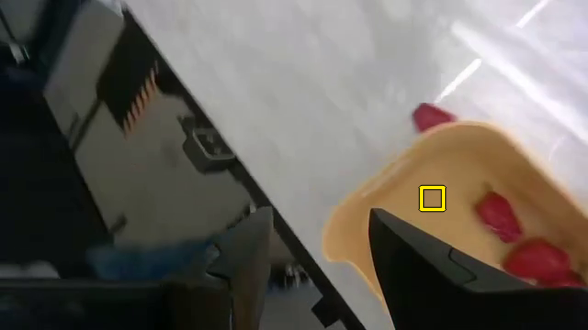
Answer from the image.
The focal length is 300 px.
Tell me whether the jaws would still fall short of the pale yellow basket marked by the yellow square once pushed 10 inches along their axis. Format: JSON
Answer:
{"answer": false}
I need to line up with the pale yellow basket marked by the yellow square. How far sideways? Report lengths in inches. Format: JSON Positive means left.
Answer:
{"left_in": -4.4}
